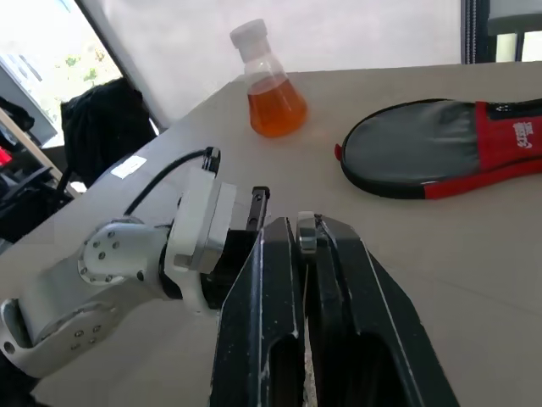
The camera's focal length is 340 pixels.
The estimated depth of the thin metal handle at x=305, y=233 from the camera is 3.1 in.
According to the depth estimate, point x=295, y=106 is 21.7 in from the camera.
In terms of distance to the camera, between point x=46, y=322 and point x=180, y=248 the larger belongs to point x=46, y=322.
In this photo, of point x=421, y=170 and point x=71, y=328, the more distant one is point x=421, y=170.
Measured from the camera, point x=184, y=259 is 7.8 in away.
